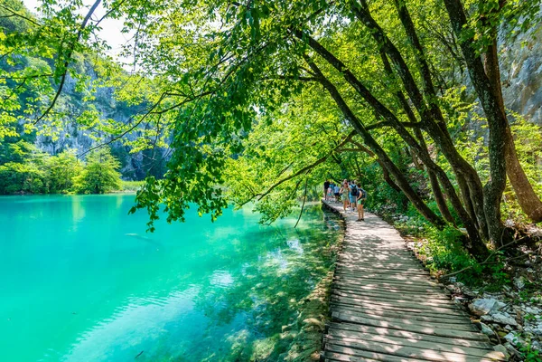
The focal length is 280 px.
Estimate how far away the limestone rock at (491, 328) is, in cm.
416.8
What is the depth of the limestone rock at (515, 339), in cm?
395.9
